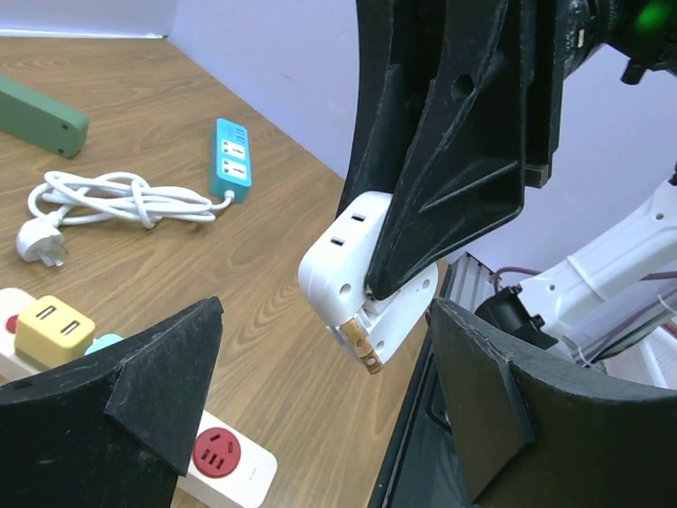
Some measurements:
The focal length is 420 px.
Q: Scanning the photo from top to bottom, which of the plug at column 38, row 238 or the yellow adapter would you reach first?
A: the plug
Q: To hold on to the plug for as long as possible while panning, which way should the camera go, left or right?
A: left
